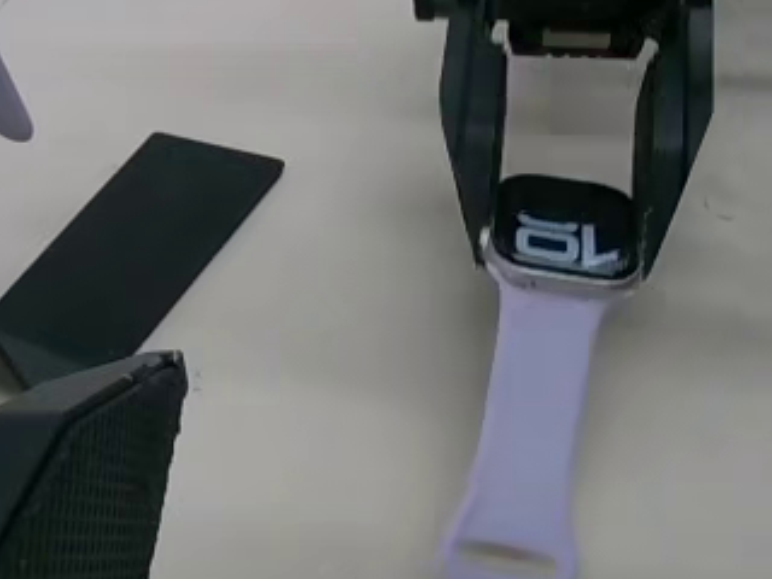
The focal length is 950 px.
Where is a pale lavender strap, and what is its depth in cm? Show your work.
Location: (512, 560)
Edges: (464, 504), (571, 523)
Size in the image = sqrt((571 - 464)^2 + (523 - 504)^2) = 109 px
Physical size: about 2.6 cm
Distance from the camera = focal length * physical size / size in the image = 950 * 2.6 / 109 = 22.7 cm
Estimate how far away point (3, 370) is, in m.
0.246
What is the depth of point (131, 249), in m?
0.309
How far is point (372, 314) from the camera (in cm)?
27.7
